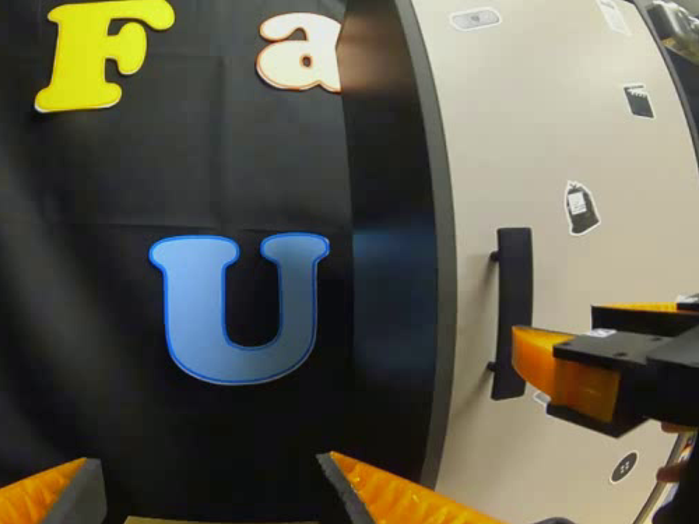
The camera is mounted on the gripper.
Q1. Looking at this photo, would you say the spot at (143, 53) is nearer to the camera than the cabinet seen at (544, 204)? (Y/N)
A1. N.

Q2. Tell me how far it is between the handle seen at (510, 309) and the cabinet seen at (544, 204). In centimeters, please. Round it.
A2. 11 cm.

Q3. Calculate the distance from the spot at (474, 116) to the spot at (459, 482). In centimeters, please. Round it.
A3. 34 cm.

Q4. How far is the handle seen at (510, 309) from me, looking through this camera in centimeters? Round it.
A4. 31 cm.

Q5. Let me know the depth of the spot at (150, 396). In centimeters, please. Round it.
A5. 71 cm.

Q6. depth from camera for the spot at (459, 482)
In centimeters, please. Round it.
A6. 34 cm.

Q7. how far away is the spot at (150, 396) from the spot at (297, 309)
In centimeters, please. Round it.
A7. 32 cm.

